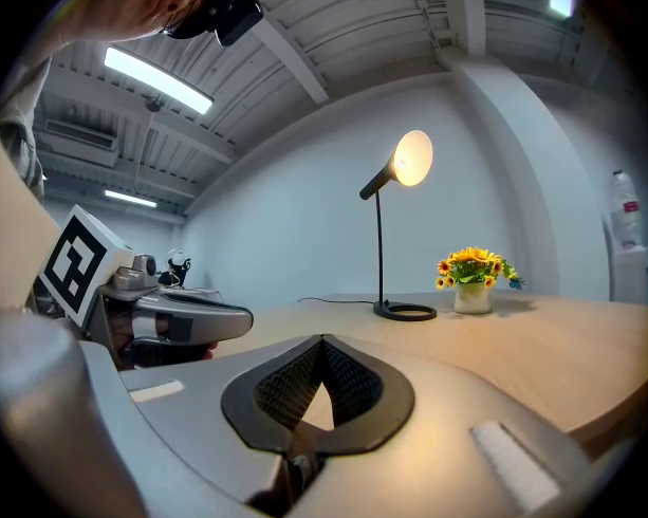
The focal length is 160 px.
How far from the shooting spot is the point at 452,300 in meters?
0.505

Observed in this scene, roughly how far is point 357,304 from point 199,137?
3.080 m

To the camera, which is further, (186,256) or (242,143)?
(186,256)

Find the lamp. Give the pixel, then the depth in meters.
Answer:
[380, 244], 0.525 meters

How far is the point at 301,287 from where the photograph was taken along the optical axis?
54.65 inches

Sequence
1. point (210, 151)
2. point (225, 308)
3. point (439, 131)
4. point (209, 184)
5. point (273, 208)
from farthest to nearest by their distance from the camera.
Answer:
1. point (209, 184)
2. point (210, 151)
3. point (273, 208)
4. point (439, 131)
5. point (225, 308)

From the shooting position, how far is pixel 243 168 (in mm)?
2150

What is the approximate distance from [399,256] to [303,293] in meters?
0.830

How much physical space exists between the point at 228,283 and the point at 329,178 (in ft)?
6.235

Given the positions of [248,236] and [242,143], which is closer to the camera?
[248,236]

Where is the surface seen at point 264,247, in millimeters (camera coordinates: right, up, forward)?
(-654, 122, 1698)

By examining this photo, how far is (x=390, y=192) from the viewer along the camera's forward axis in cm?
104.4

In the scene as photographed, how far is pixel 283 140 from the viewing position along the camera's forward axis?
1.758 meters

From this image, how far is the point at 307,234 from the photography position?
4.622 ft

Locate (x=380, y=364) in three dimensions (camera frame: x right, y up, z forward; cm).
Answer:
(2.6, -4.9, 6.4)

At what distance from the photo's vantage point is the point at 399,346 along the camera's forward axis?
22.2cm

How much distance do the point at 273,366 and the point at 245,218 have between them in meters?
2.226

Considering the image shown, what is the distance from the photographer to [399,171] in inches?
15.21
